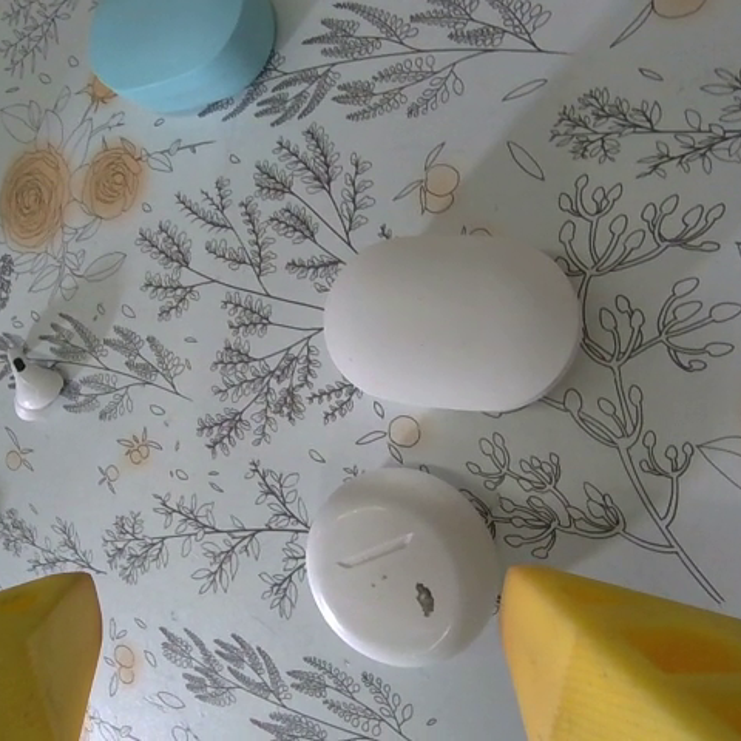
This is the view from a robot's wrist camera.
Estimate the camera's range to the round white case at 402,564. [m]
0.145
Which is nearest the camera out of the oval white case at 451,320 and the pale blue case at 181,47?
oval white case
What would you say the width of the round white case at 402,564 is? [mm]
48
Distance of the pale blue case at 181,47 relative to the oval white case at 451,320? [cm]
11.4
